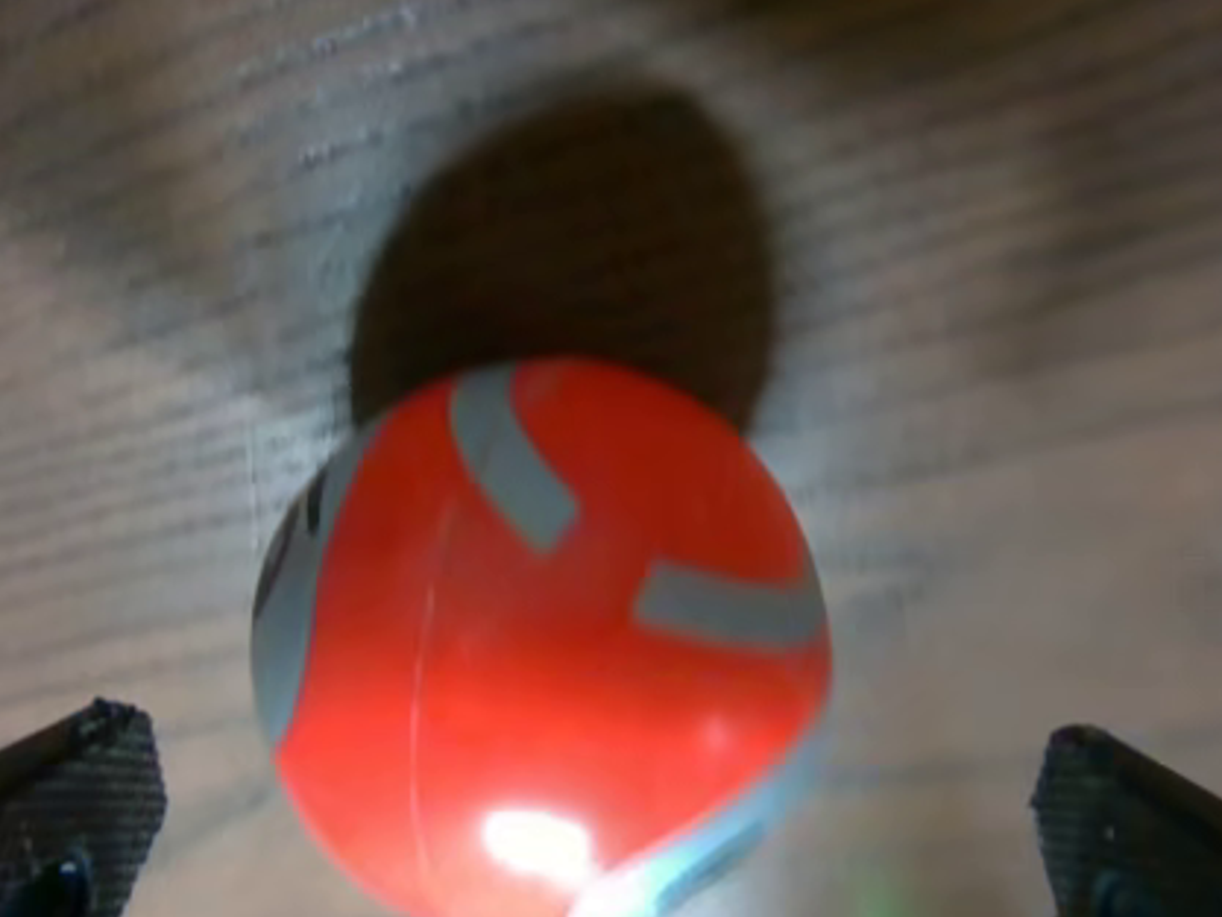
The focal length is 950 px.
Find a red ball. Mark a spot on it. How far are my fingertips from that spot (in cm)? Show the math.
Where the fingertips would meet: at (587, 793), depth ≈ 9.5 cm
Red ball: at (543, 654), depth ≈ 8.1 cm
Forward = object depth - fingertip depth = 8.1 - 9.5 = -1.4 cm
Right of the fingertips ≈ -0.4 cm
Down from the fingertips ≈ -1.7 cm
Distance = √(forward² + right² + down²) = √((-1.4)² + (-0.4)² + (-1.7)²) = 2.2 cm
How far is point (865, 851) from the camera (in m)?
0.177
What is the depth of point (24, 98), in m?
0.098
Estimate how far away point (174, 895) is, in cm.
18.2
